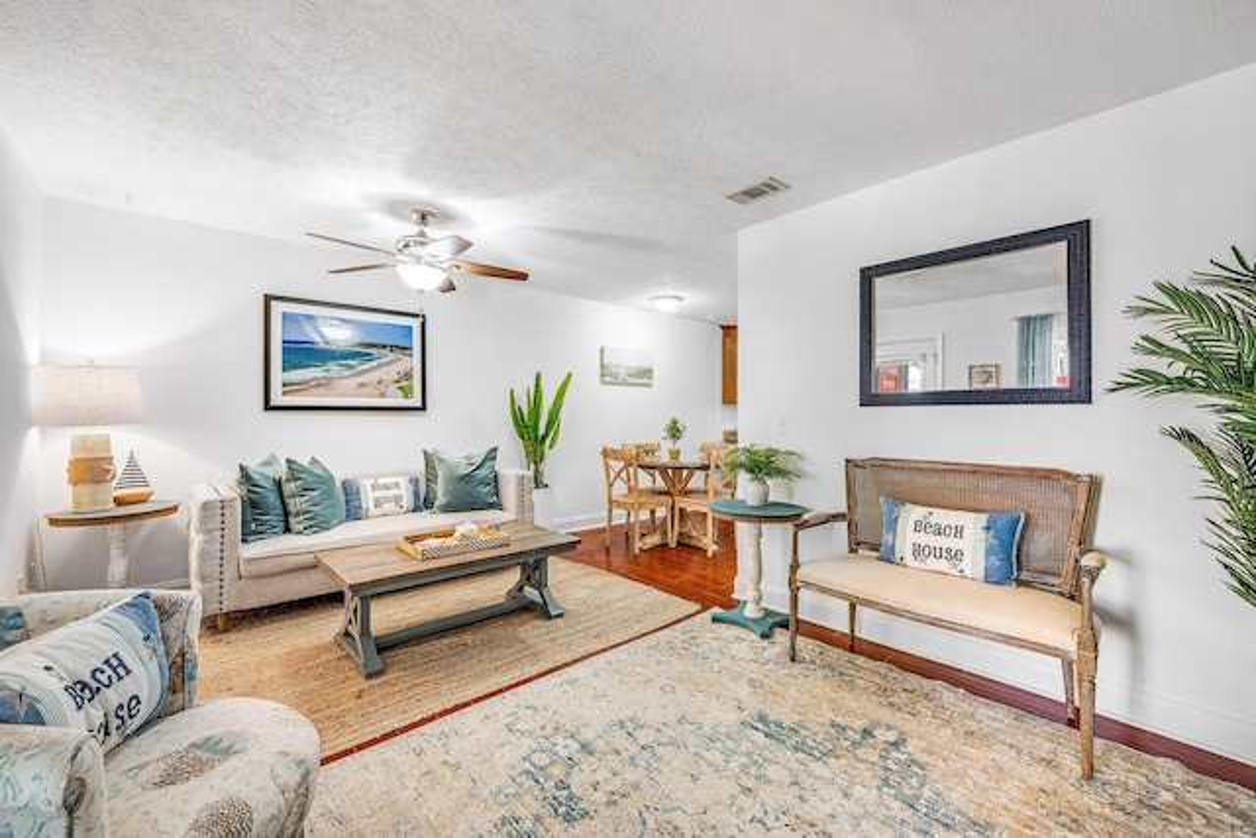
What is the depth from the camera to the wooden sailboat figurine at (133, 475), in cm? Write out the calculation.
Edges: (131, 451), (131, 505)
Actual size parallel to the image plane ≈ 32.9 cm
Apparent size = 505 − 451 = 54 px
Focal length ≈ 530 px
Distance from the camera = focal length × actual size / apparent size = 530 × 32.9 / 54 = 322.9 cm
